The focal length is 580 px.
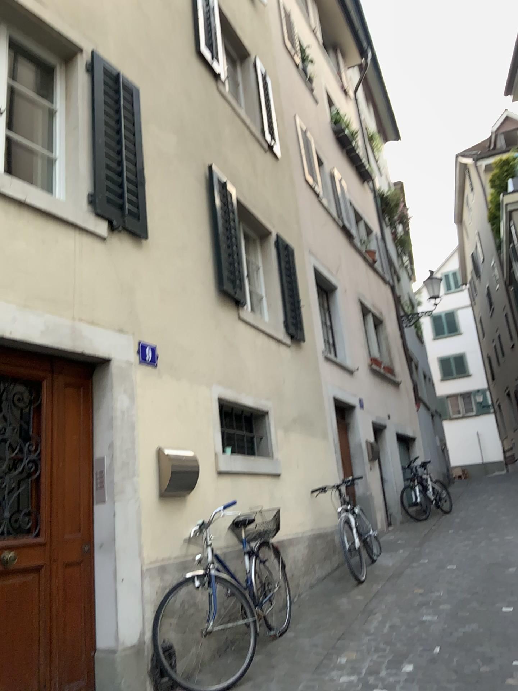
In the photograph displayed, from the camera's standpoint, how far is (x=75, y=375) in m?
3.76

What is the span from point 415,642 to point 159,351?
2.71 m

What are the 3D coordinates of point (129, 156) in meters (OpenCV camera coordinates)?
(-0.99, -1.41, 4.38)

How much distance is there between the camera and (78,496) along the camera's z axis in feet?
11.7

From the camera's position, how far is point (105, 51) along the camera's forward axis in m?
4.48

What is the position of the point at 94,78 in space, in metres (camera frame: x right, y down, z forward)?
(-1.23, -1.97, 4.30)

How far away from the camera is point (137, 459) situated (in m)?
3.81

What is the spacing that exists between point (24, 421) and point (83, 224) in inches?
52.7

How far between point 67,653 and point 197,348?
2409 millimetres

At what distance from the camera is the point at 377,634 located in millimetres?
4172

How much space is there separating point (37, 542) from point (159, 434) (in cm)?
110

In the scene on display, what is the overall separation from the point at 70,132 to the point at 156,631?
3.40m

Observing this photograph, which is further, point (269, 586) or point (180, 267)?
point (180, 267)

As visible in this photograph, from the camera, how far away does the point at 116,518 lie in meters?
3.56

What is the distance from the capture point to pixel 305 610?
4969mm

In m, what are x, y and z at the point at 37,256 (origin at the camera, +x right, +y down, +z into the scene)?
(-1.33, -0.52, 3.47)

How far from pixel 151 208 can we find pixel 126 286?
2.67ft

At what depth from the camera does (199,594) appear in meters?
3.88

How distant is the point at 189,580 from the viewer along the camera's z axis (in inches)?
147
